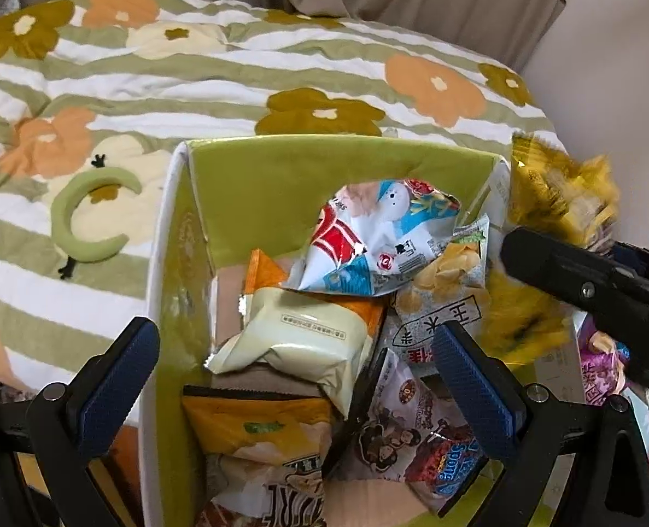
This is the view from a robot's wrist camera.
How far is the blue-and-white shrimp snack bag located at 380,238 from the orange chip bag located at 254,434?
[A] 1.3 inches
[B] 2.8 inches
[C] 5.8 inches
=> C
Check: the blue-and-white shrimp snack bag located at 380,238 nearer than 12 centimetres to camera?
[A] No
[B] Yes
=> A
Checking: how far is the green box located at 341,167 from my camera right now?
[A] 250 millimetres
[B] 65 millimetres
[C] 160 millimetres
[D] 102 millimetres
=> A
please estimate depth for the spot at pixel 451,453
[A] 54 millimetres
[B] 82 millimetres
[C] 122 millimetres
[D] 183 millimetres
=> D
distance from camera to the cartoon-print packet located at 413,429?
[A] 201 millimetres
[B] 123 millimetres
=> A
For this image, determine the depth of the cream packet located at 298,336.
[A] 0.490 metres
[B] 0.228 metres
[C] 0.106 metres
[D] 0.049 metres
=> B
